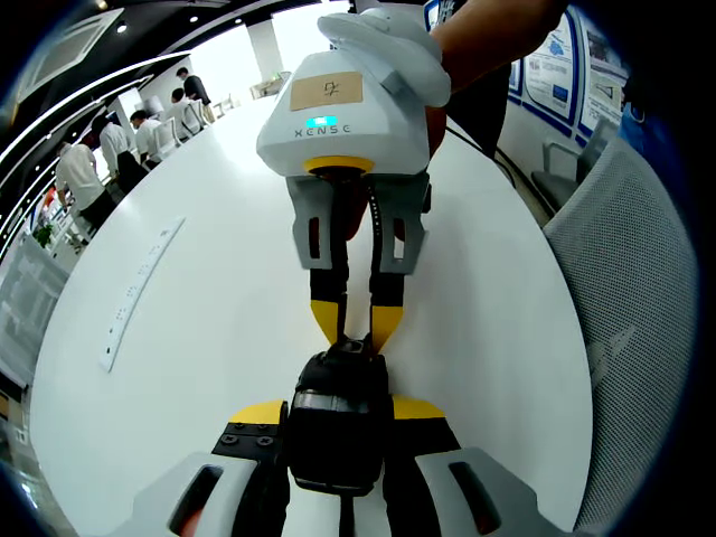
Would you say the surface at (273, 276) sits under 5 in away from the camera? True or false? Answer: False.
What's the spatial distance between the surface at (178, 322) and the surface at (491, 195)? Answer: Approximately 17.2 in.
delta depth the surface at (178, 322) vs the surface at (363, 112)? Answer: Approximately 6.2 in.
